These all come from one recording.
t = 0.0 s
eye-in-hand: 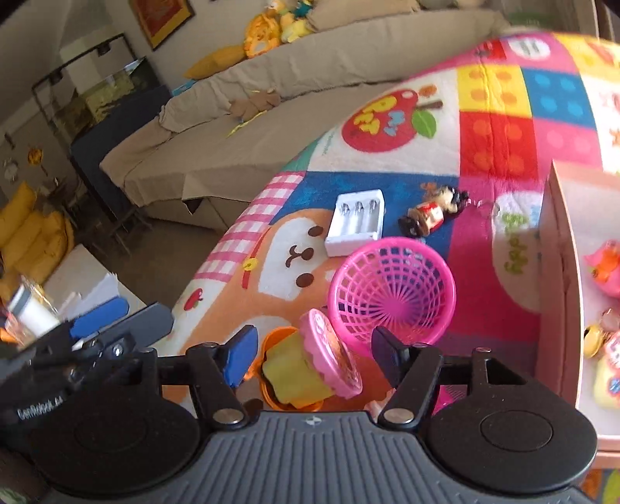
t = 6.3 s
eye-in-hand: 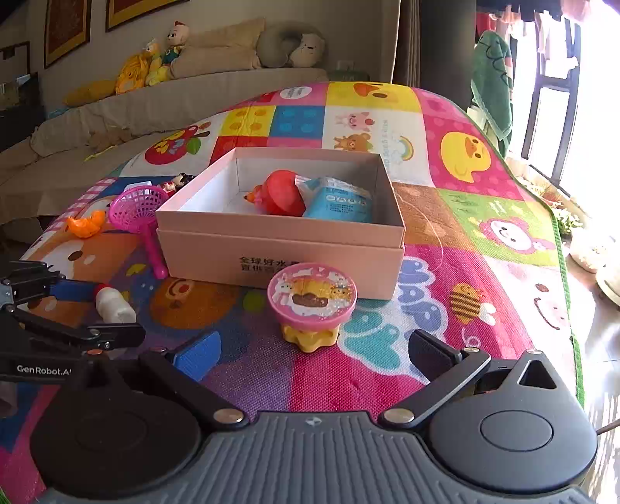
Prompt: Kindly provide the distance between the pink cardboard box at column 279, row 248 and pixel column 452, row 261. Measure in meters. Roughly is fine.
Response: 0.18 metres

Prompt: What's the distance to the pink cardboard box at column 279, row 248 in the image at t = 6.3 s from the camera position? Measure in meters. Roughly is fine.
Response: 0.21 metres

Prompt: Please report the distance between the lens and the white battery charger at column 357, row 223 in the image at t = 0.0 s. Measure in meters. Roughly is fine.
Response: 0.27 metres

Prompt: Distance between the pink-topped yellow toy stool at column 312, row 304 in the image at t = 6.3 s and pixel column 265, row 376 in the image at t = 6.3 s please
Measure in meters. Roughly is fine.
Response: 0.06 metres

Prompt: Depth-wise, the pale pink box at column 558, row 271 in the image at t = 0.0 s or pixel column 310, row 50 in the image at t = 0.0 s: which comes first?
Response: The pale pink box at column 558, row 271 in the image at t = 0.0 s

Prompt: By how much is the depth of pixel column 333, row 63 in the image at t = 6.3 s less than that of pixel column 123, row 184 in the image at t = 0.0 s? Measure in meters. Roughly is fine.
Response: 0.52 metres

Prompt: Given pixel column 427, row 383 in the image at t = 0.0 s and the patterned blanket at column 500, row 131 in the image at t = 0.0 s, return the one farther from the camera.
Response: The patterned blanket at column 500, row 131 in the image at t = 0.0 s

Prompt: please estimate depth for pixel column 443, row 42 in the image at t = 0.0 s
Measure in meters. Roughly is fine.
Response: 0.72 metres

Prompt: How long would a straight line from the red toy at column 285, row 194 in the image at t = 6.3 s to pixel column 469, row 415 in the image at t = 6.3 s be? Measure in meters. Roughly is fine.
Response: 0.30 metres

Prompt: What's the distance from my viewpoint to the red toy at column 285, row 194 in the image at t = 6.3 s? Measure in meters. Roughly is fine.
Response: 0.32 metres

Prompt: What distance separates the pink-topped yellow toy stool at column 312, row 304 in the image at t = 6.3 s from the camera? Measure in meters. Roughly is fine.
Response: 0.17 metres

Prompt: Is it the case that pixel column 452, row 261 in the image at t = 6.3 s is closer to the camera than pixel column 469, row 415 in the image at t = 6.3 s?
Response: No

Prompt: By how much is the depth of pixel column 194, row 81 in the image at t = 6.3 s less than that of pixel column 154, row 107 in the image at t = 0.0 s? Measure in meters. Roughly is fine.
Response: 0.76 metres

